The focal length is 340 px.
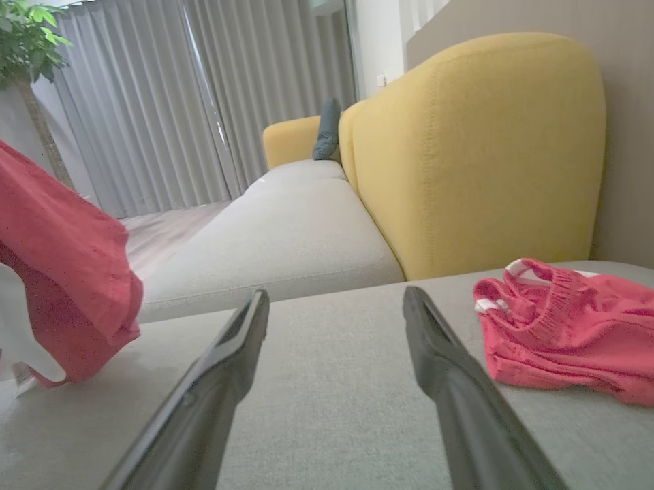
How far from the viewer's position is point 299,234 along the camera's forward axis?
2.554 ft

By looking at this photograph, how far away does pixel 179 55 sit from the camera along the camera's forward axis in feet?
11.29

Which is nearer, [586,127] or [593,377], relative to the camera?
[593,377]

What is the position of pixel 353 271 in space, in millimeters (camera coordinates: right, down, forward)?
(50, 52, 637)

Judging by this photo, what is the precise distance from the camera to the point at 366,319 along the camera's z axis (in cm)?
36.8

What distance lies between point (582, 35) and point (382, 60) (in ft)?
5.85

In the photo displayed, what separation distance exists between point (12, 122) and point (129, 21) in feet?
4.69

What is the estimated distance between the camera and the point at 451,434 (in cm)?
6.8

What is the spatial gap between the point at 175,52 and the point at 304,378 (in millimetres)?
4017

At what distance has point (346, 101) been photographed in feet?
11.98

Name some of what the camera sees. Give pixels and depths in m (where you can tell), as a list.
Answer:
- garment [18, 271]
- plant [3, 41]: 2.616 m

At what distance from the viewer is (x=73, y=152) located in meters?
3.54

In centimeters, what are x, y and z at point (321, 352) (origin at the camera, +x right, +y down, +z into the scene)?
(-0.6, 10.5, 31.9)

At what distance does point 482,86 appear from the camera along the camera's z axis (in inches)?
19.18

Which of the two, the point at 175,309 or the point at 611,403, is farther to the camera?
the point at 175,309

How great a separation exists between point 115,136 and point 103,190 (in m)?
0.62

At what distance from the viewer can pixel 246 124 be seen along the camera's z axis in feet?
12.12

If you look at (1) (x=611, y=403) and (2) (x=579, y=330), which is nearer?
(1) (x=611, y=403)
